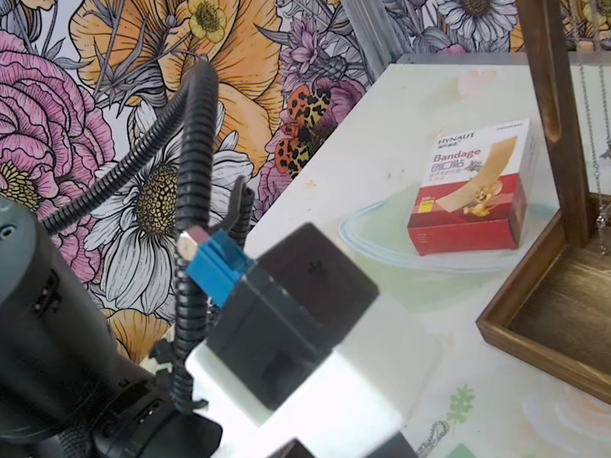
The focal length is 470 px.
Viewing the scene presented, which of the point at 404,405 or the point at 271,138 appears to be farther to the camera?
the point at 271,138

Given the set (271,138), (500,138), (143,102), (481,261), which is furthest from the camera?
(271,138)

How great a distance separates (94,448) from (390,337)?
0.130m

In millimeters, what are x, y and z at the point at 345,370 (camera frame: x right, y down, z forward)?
(8, 29, 98)

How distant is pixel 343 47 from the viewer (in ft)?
2.851

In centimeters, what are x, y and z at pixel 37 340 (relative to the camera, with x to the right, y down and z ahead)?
(-8.6, 3.3, 13.6)

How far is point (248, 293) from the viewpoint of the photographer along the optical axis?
103mm

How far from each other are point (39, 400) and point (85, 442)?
3.1cm

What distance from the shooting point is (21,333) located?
13.2 cm

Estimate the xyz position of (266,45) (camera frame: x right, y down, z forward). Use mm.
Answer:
(-69, -263, 781)

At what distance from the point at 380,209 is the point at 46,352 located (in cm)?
53.8

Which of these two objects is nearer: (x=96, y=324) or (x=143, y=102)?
(x=96, y=324)

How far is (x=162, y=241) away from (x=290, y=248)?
2.235 feet

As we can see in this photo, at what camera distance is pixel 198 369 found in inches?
4.38

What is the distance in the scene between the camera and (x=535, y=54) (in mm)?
355

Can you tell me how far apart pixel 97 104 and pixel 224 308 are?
63.5cm

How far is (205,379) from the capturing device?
4.37 inches

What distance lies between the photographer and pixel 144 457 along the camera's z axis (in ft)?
0.530

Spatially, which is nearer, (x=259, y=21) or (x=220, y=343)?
(x=220, y=343)

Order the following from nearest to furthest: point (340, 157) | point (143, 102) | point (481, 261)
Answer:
point (481, 261)
point (143, 102)
point (340, 157)

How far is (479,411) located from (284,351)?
0.370 metres

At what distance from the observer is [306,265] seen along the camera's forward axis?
11.1 centimetres

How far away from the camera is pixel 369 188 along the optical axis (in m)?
0.681
